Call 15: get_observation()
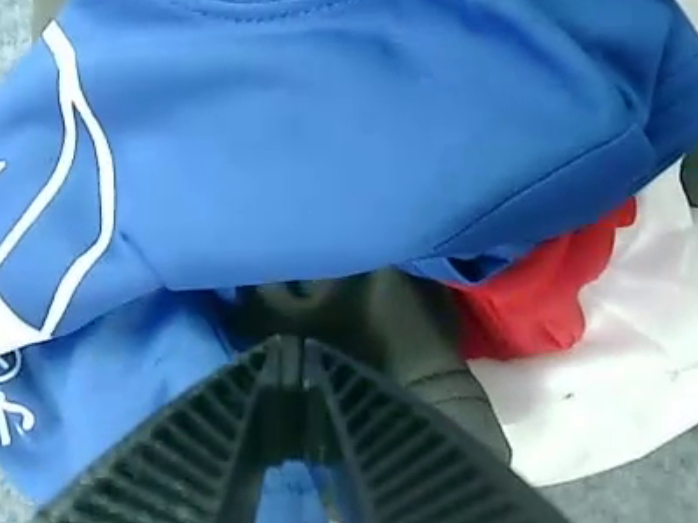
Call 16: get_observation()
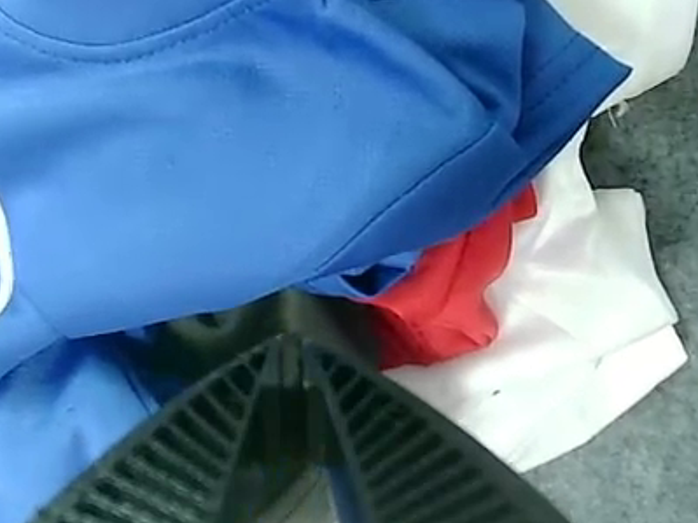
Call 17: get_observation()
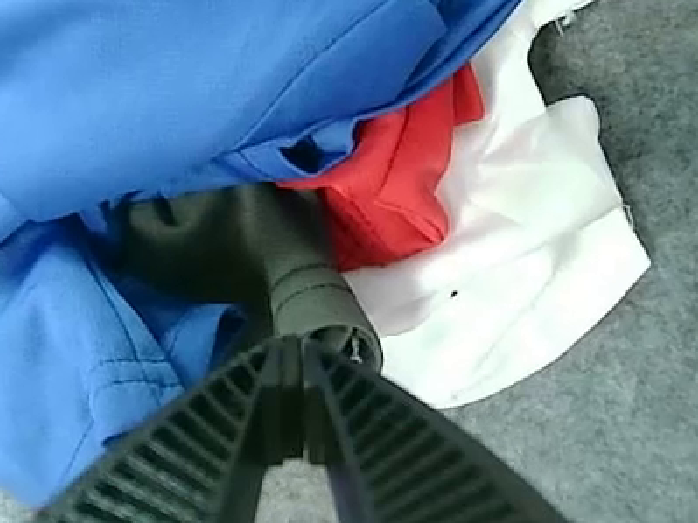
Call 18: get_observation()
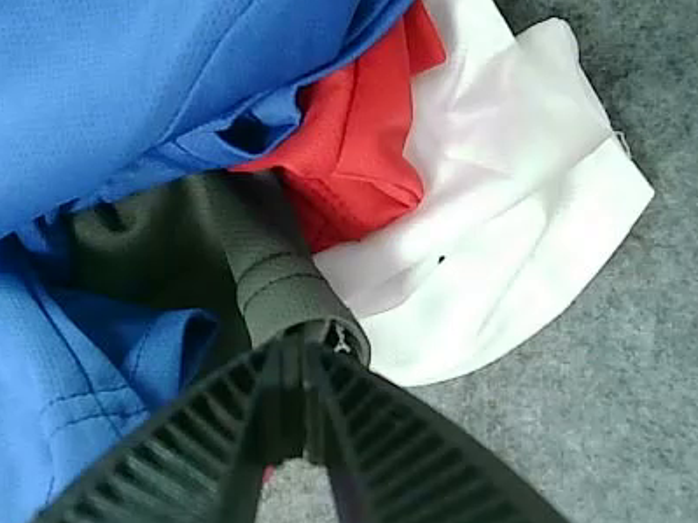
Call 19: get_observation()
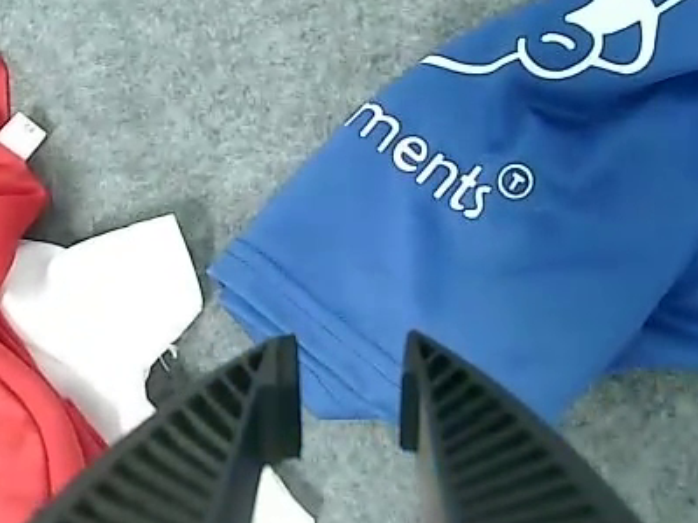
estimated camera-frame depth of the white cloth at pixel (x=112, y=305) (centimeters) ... 28.0
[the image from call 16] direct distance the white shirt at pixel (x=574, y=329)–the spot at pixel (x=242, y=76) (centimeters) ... 11.2
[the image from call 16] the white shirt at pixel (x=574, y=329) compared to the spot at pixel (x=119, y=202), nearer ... spot at pixel (x=119, y=202)
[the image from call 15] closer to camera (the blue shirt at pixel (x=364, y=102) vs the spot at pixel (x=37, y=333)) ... blue shirt at pixel (x=364, y=102)
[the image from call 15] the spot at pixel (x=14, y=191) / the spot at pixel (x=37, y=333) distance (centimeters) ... 3.7
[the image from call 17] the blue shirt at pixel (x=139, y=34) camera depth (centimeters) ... 19.2
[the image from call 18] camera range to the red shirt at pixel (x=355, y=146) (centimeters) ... 18.2
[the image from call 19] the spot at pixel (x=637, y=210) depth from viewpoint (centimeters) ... 26.5
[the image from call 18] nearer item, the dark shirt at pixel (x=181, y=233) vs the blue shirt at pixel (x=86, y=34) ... blue shirt
